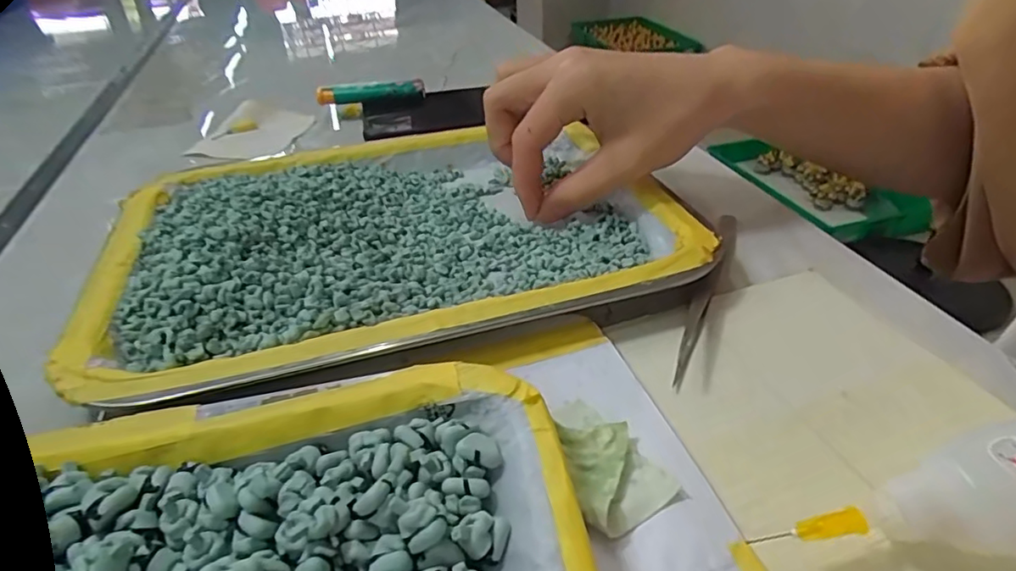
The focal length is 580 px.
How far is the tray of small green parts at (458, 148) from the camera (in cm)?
27.6
